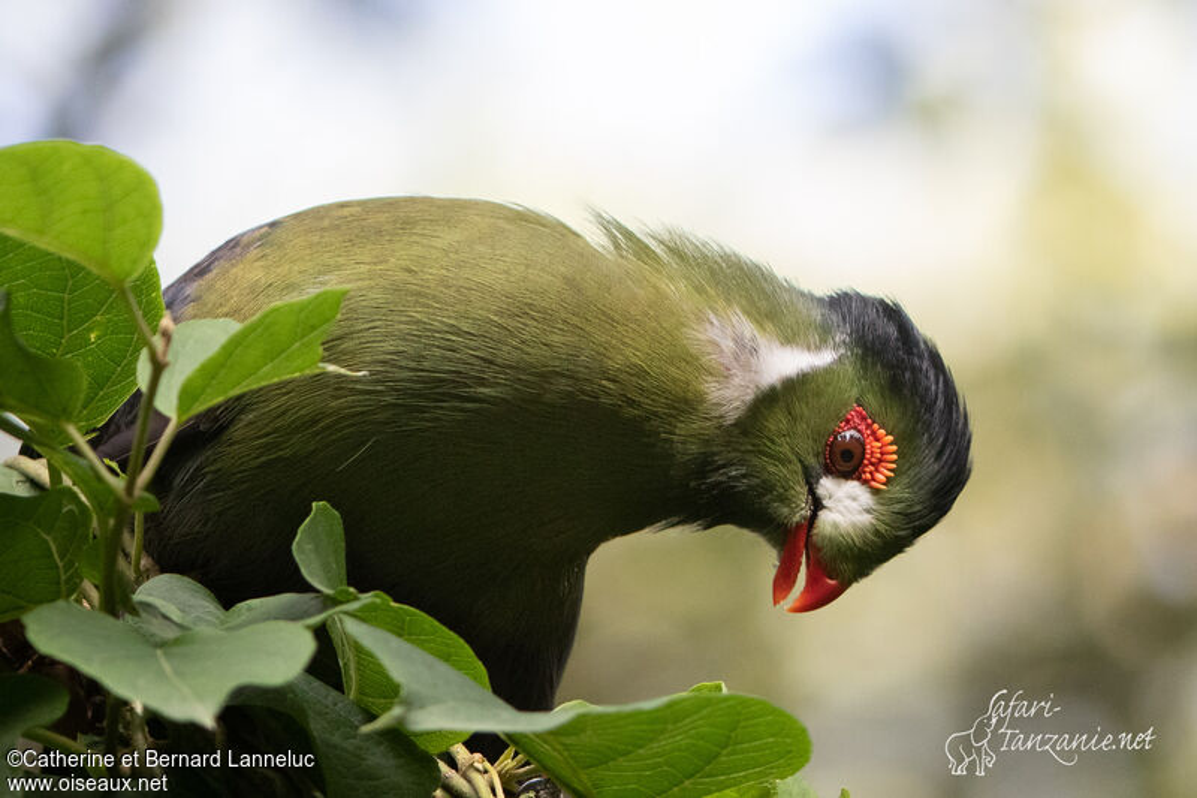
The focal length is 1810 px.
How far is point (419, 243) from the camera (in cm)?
45.5
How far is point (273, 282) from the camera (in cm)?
45.4
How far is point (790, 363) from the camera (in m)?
0.472
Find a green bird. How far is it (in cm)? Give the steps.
Location: (548, 419)
Edge pixels: (111, 419), (967, 419)
Size in the image = 967 - 111 = 856 px
Actual size ≈ 21.4 cm
Depth = focal length · actual size / size in the image = 1810 · 21.4 / 856 = 45.2 cm
